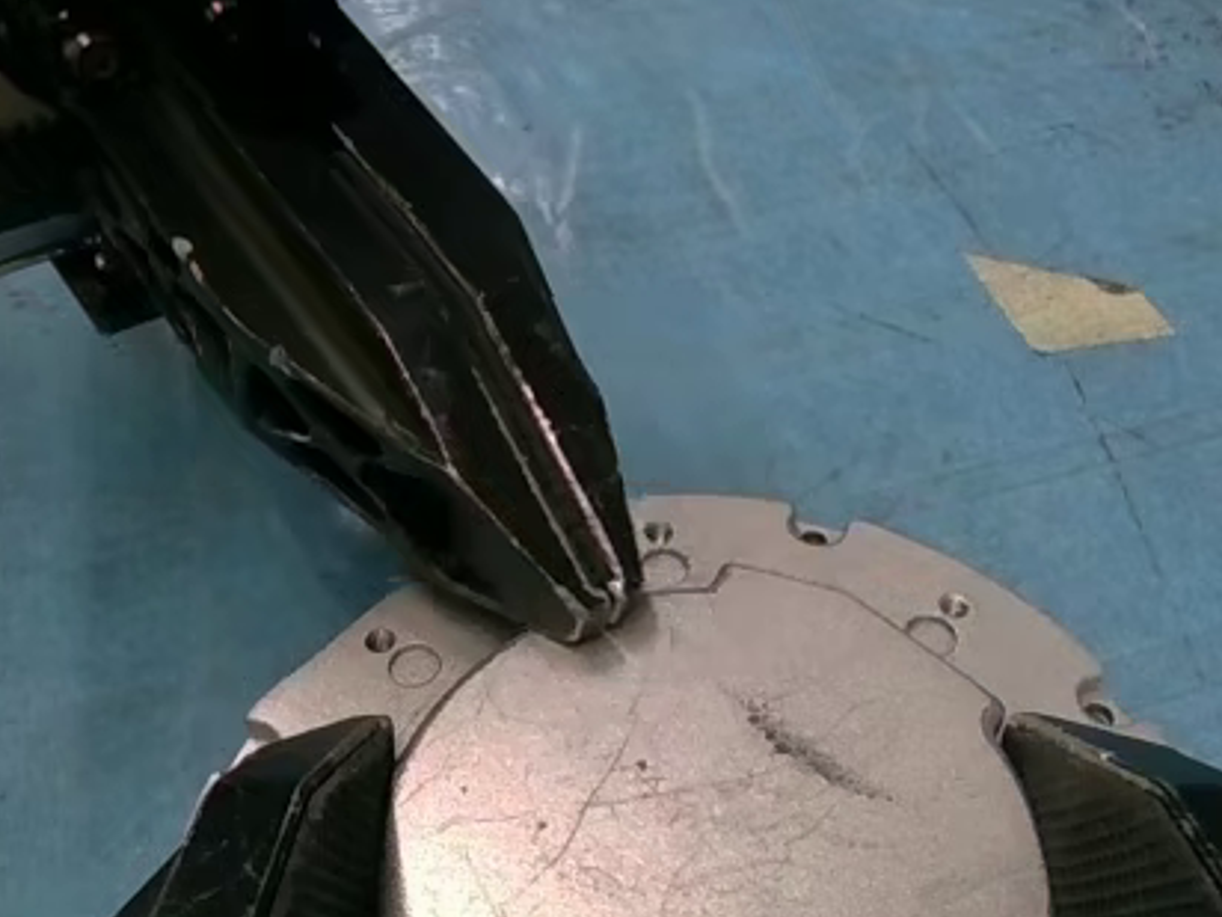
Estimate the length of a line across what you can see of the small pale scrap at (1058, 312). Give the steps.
Physical size ≈ 2.9 cm
Edge pixels: (989, 298), (1166, 336)
Apparent size = sqrt((1166 - 989)^2 + (336 - 298)^2) = 181 px
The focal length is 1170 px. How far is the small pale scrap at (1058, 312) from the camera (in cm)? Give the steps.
Distance = focal length * physical size / apparent size = 1170 * 2.9 / 181 = 18.7 cm
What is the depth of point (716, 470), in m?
0.175
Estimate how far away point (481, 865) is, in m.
0.093
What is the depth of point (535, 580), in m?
0.107
